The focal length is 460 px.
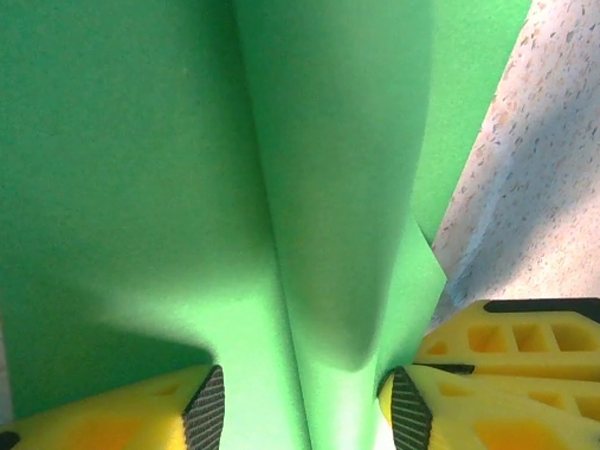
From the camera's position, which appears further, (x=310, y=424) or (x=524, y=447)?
(x=310, y=424)

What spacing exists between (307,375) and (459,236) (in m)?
0.070

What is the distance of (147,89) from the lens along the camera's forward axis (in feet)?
0.188

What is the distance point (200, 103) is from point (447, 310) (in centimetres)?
13.6

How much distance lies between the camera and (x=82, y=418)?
6.8 centimetres

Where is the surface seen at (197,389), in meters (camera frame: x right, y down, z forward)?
(-0.017, 0.027, 0.077)

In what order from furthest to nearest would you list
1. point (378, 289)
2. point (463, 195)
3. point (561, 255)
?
point (561, 255) > point (463, 195) > point (378, 289)

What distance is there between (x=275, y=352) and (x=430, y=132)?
5.9 cm

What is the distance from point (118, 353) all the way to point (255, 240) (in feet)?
0.093

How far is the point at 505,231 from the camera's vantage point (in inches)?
6.72

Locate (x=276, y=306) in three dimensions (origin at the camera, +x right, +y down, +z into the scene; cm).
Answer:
(-0.5, 1.6, 9.2)

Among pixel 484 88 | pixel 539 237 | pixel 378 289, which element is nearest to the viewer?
pixel 378 289

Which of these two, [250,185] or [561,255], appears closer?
[250,185]

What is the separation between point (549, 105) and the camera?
0.469 ft

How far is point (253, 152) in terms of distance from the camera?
2.83 inches

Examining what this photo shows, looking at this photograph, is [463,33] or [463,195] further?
[463,195]

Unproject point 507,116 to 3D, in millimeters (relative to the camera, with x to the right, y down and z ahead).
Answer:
(58, -30, 127)

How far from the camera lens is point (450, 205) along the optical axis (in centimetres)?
12.9

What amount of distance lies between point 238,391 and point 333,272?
0.037 metres

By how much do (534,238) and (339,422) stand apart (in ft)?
0.444

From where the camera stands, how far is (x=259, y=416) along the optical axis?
0.108 m

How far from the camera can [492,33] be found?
10.0 cm

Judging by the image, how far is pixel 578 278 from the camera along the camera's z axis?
1.032ft
